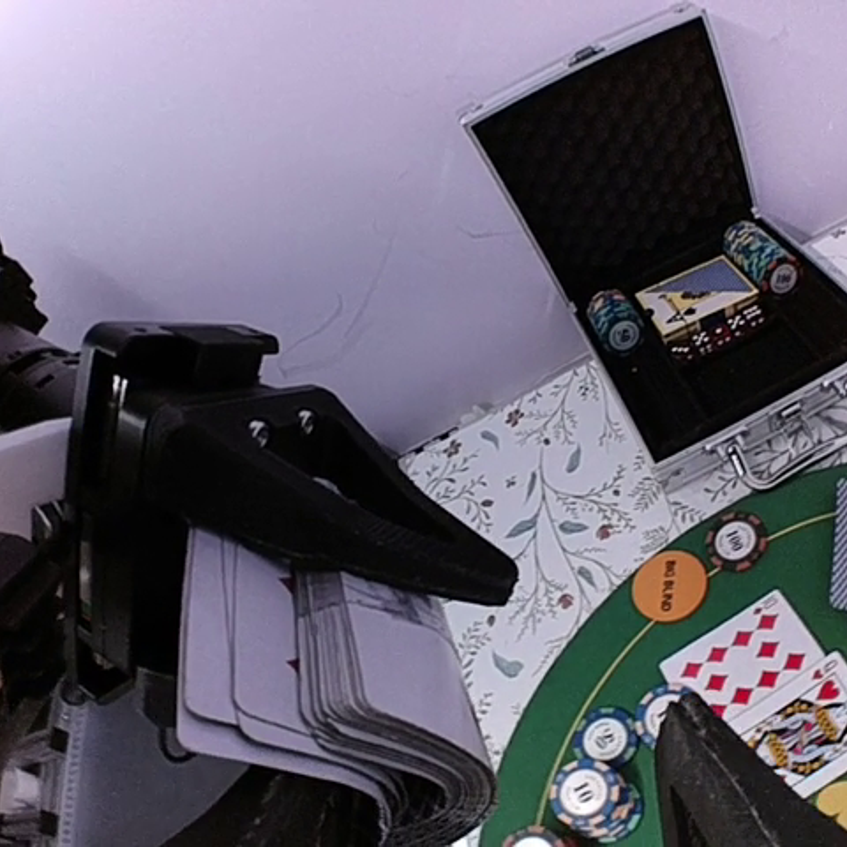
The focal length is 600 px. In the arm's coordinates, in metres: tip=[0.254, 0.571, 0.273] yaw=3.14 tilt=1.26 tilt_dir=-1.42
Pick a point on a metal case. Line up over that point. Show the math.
Metal case: at (539, 180)
Spot straight below the gripper: (505, 728)
Error right in the picture ≈ -0.004 m
Error up in the picture ≈ 0.417 m
Picture right, in the arm's axes = (cos(yaw), sin(yaw)) = (cos(3.14), sin(3.14)) = (-1.000, 0.002)
Picture up, in the arm's axes = (-sin(yaw), cos(yaw)) = (-0.002, -1.000)
Move = error right * picture right + error up * picture up = -0.004 * (-1.000, 0.002) + 0.417 * (-0.002, -1.000) = (0.003, -0.417) m
Goal = tip + move = (0.254, 0.571) + (0.003, -0.417) = (0.257, 0.154) m
Distance to move = sqrt(0.003^2 + (-0.417)^2) = 0.417 m
Lined up to begin with (within 0.02 m)? 0.417 >= 0.02, so no
